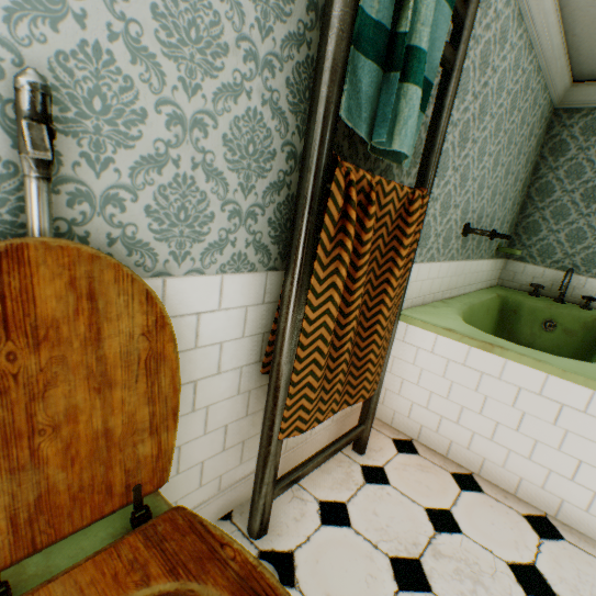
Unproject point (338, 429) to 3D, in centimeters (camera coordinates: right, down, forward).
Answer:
(27, 88, 229)

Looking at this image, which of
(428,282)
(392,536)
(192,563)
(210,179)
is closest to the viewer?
(192,563)

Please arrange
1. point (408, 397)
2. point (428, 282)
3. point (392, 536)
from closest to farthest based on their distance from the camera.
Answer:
1. point (392, 536)
2. point (408, 397)
3. point (428, 282)

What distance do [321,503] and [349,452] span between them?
47cm

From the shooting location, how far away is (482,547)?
1646mm

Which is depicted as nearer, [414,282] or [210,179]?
[210,179]

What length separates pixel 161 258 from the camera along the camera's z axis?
1058mm

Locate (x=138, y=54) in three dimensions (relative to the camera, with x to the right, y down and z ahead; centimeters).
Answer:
(-38, -58, 87)

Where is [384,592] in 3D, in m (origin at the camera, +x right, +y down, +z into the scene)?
(0.35, 1.20, 1.38)

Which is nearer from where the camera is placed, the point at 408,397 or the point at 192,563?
the point at 192,563

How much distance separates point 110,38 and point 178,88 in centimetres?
17

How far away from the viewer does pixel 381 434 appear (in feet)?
7.95

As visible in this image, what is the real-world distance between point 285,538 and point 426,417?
1.26 metres

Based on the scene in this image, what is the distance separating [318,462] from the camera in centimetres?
180

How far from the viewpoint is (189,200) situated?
1.07 metres

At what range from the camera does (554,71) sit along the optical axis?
3473mm

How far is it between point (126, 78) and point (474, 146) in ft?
8.36

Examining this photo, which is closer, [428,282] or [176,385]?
[176,385]

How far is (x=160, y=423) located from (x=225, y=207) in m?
0.69

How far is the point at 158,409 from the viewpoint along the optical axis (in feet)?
3.20

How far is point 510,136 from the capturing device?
3225 millimetres

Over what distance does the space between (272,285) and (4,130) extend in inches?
35.6

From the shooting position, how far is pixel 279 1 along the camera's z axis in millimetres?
1110
